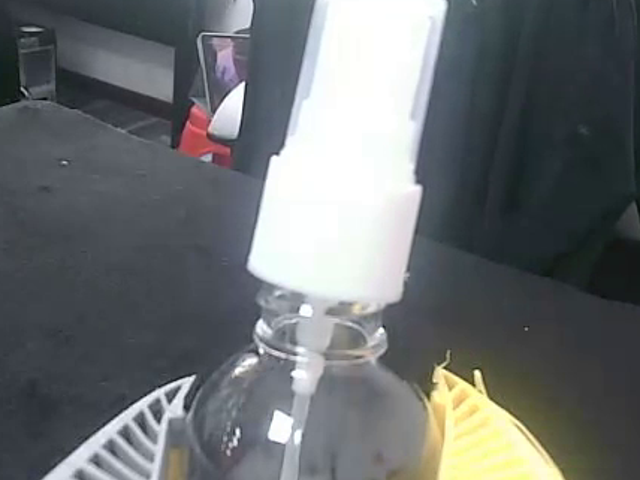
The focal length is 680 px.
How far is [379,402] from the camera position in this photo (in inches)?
4.18

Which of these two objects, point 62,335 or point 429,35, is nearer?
point 429,35

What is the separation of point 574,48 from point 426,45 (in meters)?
0.53

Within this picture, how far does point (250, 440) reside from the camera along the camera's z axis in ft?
0.33

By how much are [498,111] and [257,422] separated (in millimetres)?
548

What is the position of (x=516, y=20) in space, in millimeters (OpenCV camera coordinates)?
(160, -179, 570)

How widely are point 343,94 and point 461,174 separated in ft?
1.81

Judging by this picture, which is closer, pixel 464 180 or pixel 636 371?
pixel 636 371

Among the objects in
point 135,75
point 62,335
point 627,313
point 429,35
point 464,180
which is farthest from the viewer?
point 135,75

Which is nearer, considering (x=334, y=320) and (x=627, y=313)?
(x=334, y=320)

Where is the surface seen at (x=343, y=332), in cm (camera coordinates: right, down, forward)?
(0.4, 1.4, 10.5)

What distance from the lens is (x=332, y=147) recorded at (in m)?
0.10

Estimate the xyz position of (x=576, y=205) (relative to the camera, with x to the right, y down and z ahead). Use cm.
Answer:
(23.0, -3.1, 62.3)

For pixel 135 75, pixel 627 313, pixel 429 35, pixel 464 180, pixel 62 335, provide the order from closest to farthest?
pixel 429 35
pixel 62 335
pixel 627 313
pixel 464 180
pixel 135 75

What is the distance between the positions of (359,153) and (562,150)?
54.5 cm

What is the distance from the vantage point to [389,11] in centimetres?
9.7

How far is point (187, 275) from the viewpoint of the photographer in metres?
0.42

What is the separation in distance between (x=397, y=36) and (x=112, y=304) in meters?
0.32

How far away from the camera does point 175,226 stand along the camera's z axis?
18.61 inches

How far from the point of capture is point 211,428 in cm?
10.5

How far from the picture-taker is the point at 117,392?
1.067ft

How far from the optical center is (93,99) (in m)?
2.47

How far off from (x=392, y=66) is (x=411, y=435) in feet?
0.18
